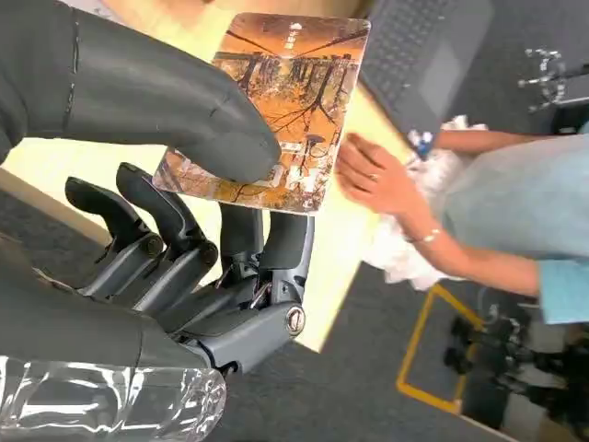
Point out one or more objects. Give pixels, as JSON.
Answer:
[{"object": "card", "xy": [277, 110]}]

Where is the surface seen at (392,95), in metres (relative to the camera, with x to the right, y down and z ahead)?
(0.149, -0.193, 0.623)

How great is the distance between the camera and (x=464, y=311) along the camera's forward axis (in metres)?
2.316

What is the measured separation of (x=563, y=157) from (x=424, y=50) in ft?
1.291

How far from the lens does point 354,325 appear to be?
1737 mm

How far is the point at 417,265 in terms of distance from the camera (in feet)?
3.485

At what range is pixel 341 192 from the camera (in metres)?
0.579

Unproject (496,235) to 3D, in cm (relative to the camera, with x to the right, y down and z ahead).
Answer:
(42.9, 3.0, 87.7)

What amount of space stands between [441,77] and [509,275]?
0.378m

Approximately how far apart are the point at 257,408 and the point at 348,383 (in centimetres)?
48.1

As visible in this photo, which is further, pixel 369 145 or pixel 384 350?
pixel 384 350

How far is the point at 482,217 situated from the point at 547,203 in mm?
129

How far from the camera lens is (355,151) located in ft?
1.869

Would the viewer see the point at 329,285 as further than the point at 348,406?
No

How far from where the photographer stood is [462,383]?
2.364 m

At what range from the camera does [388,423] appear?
1.968 m

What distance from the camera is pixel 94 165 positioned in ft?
1.190

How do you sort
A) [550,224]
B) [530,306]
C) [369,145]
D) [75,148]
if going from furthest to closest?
[530,306], [550,224], [369,145], [75,148]
